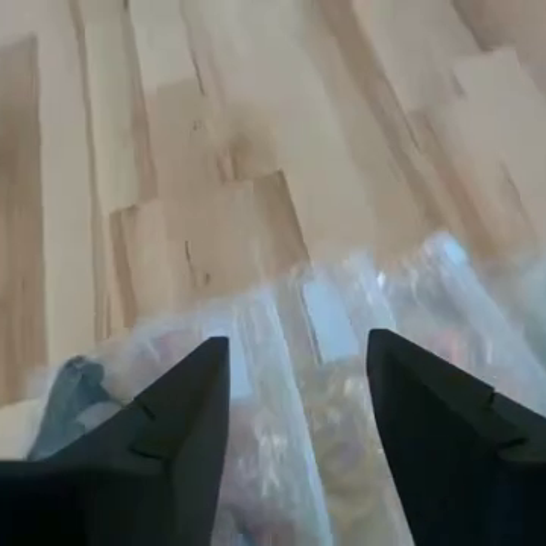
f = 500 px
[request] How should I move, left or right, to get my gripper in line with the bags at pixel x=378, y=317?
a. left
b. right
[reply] b
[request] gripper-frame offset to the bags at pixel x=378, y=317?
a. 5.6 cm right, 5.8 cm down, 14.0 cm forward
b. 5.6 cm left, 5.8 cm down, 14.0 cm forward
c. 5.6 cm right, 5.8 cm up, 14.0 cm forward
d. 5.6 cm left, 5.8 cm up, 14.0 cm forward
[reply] a
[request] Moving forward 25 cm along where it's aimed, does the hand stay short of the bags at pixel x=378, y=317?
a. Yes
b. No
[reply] b
